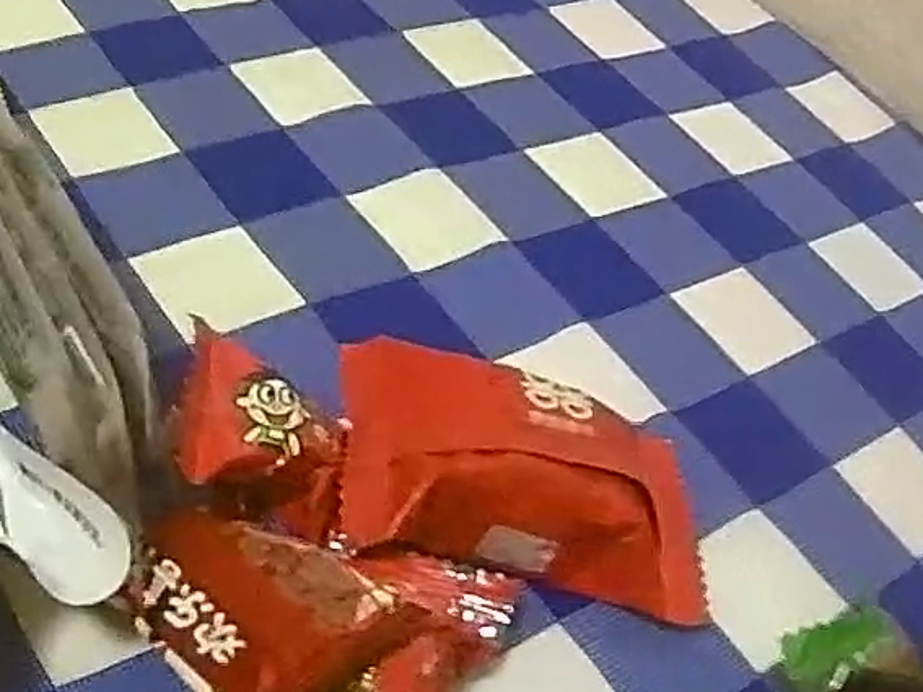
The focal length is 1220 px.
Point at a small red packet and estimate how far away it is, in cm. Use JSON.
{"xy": [474, 458], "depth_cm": 20.2}
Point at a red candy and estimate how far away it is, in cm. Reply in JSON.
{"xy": [248, 437], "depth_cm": 19.5}
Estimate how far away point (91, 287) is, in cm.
18.5
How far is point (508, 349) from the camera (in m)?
0.254
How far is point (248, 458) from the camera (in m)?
0.194
